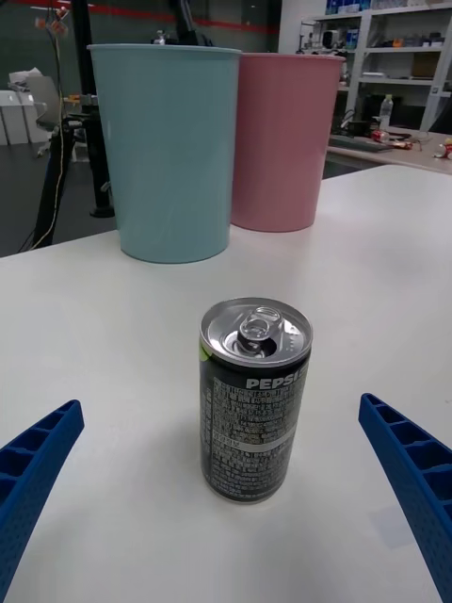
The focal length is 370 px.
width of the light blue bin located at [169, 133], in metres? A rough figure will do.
approx. 0.14 m
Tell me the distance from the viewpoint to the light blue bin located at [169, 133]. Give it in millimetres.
approx. 369 mm
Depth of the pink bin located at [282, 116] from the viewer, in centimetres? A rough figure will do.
approx. 46 cm
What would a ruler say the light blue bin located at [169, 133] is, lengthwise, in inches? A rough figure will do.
approx. 9 in
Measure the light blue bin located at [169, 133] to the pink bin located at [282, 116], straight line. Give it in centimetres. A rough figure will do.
approx. 17 cm
